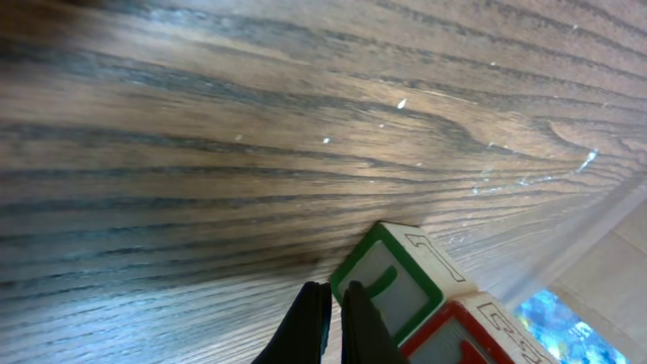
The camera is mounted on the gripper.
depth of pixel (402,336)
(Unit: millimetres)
89 millimetres.
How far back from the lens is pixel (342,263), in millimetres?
107 millimetres from the camera.
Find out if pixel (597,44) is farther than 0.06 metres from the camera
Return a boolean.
true
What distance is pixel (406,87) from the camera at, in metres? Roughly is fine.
Pixel (406,87) sits about 0.07 metres away.
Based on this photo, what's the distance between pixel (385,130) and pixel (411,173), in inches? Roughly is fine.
They're about 1 inch apart.
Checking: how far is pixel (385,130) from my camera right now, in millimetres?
75 millimetres or so.
